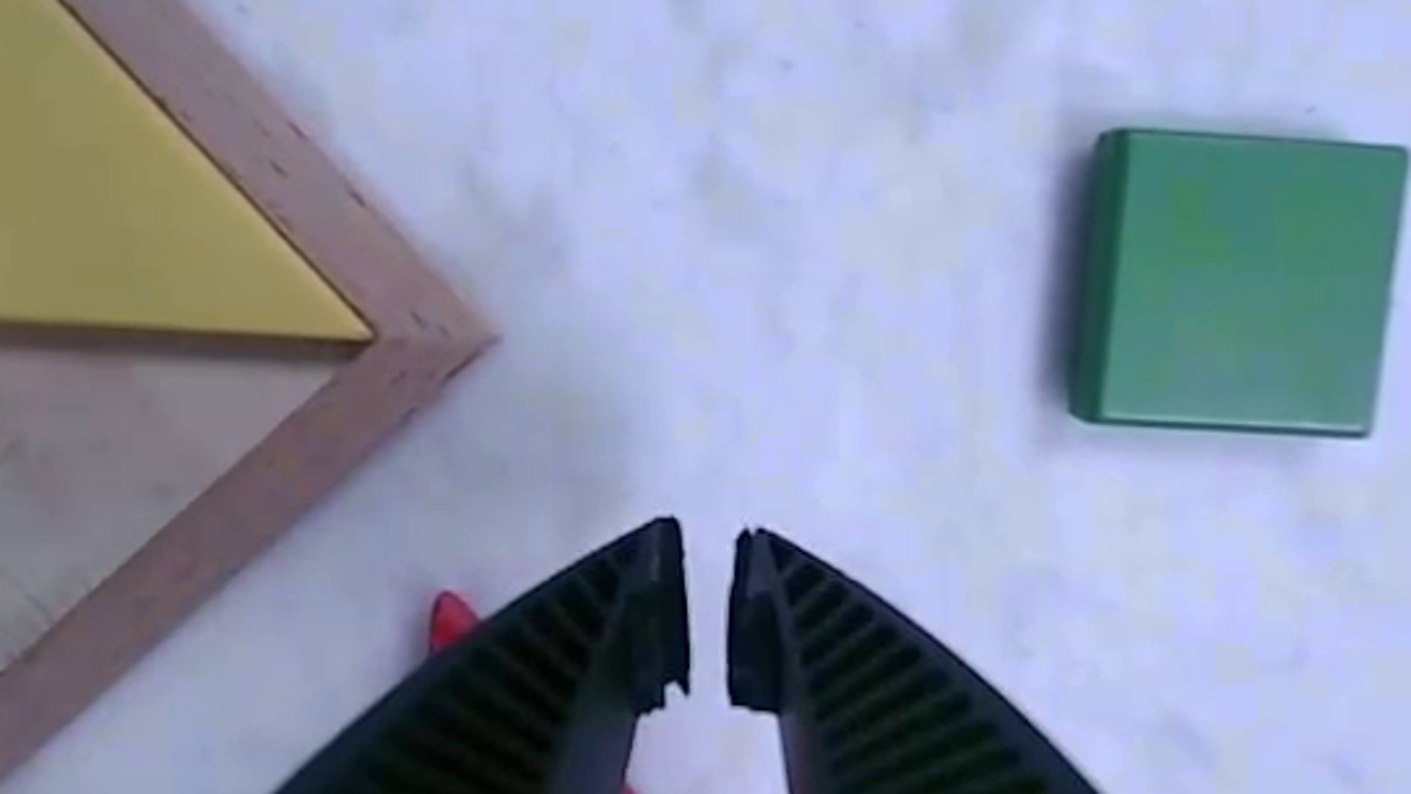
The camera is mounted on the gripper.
- what is distance of the tray @ (225, 475) to the camera
[A] 4.2 centimeters
[B] 14.3 centimeters
[C] 7.7 centimeters
- B
- Looking at the picture, what's the actual width of the green square @ (1243, 279)?
[A] 3.5 centimeters
[B] 0.4 centimeters
[C] 1.8 centimeters
[D] 0.9 centimeters
- A
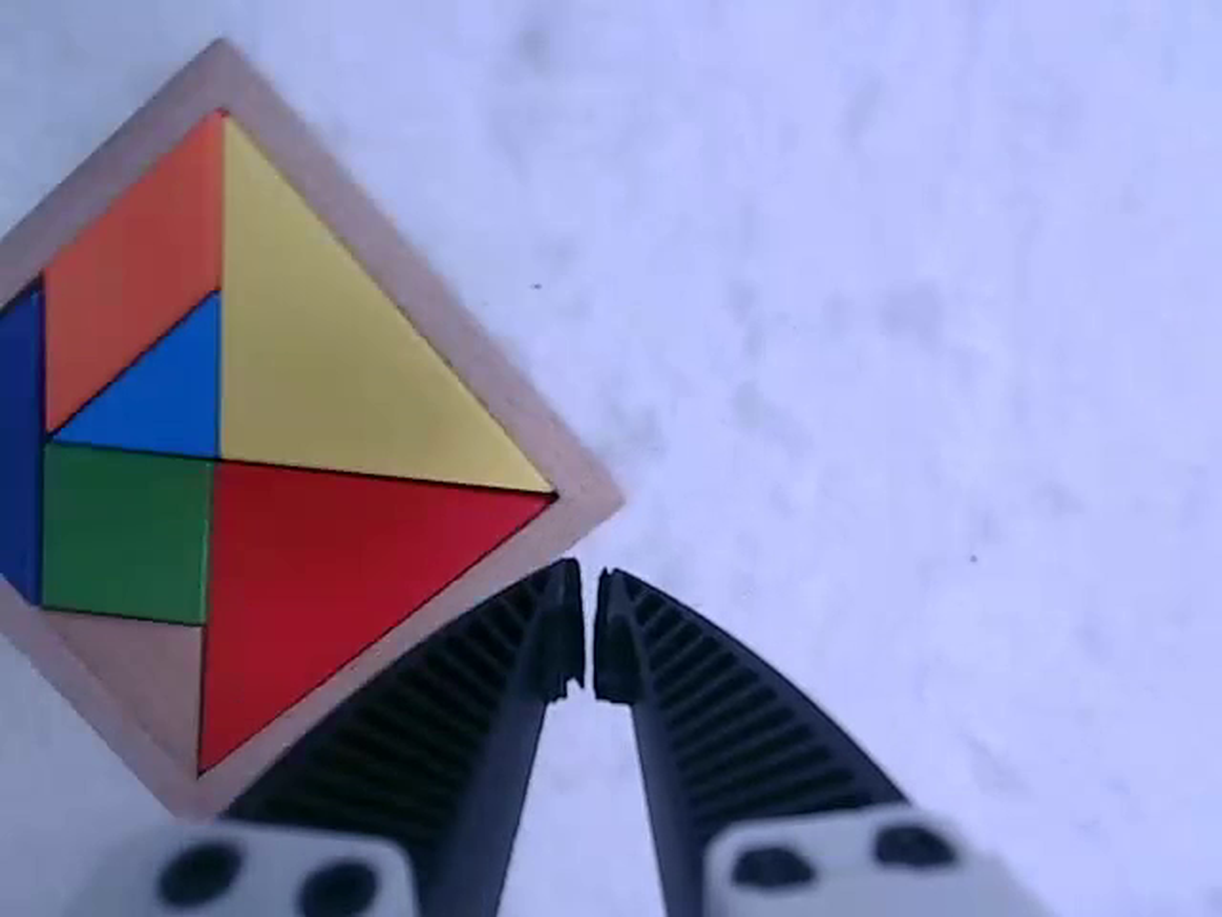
- what is distance of the red triangle @ (314, 572) to the camera
[A] 8.3 centimeters
[B] 17.7 centimeters
- B
